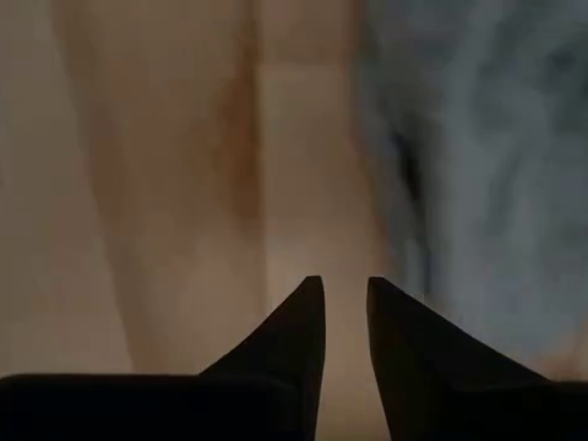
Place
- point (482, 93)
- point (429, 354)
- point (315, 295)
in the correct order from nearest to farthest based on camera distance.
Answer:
point (429, 354) → point (315, 295) → point (482, 93)

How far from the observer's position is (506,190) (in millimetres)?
125

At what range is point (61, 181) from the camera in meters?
0.103

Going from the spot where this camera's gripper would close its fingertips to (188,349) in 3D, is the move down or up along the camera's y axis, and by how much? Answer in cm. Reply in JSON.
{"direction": "down", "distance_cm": 2.3}

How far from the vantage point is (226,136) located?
0.105 meters

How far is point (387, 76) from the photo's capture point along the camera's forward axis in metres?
0.105

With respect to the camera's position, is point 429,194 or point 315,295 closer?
point 315,295

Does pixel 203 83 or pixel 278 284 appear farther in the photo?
pixel 278 284

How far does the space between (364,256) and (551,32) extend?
8.2 centimetres

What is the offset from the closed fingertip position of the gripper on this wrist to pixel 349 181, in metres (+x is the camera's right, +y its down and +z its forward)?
(0.002, -0.030, 0.008)

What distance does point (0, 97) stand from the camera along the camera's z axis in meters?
0.093

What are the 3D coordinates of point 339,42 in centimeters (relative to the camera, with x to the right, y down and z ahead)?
(1.2, -4.5, 10.1)

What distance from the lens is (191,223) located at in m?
0.113

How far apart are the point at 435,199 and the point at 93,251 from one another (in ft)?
0.331

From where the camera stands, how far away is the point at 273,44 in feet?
0.323

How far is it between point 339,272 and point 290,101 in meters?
0.056

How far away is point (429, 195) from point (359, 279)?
35 millimetres

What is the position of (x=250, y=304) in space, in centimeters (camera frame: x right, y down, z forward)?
(-1.4, 2.7, 12.7)

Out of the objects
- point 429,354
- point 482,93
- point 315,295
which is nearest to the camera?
point 429,354

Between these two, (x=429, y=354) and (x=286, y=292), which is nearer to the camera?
(x=429, y=354)

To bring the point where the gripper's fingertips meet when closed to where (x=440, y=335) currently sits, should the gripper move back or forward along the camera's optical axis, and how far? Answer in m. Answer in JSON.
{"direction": "back", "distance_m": 0.039}

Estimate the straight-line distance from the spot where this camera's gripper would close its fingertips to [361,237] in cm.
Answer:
2.2

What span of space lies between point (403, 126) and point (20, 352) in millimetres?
130

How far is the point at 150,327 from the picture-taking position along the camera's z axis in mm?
124

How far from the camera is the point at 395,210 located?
0.122 metres

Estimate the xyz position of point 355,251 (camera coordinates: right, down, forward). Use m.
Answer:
(0.020, 0.010, 0.126)
